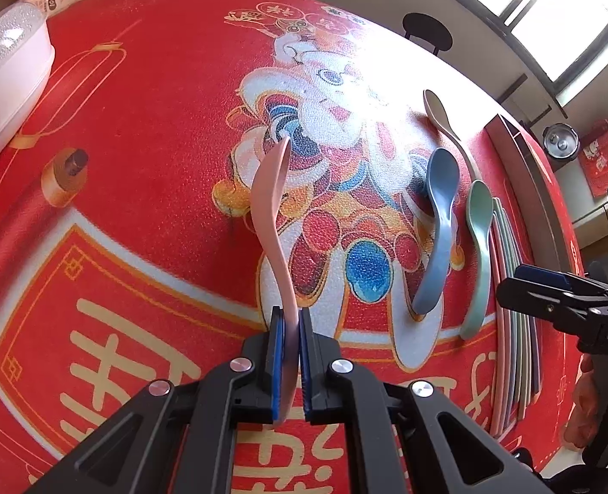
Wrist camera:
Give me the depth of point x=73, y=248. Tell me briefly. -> Around 10.3 cm.
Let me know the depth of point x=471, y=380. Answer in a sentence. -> Point x=471, y=380 sits about 15.6 cm away.
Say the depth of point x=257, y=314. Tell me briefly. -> Roughly 12.7 cm from the viewpoint.
